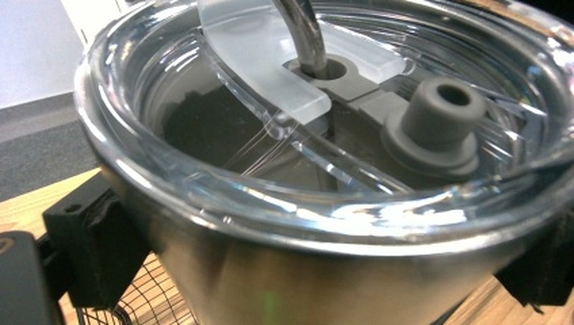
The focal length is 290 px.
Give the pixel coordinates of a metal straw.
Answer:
(305, 34)

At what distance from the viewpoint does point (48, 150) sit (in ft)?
3.972

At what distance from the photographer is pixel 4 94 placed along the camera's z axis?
1.287 meters

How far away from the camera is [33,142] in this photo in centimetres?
124.2

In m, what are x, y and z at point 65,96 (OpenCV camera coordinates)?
(-1.112, -0.331, 1.463)

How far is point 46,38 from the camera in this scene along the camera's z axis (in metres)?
1.249

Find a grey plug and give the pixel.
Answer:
(436, 118)

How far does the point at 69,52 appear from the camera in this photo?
1.332 m

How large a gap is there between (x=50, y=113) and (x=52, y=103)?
0.075 metres

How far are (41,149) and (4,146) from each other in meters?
0.156

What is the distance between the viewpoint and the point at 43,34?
123.6cm

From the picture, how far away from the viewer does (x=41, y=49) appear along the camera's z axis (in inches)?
49.72

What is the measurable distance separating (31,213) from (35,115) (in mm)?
1417

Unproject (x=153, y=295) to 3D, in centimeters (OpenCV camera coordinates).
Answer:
(-11.6, 11.5, 25.3)

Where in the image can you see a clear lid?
(271, 163)

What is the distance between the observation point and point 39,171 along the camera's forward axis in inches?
44.56

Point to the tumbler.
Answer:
(284, 270)
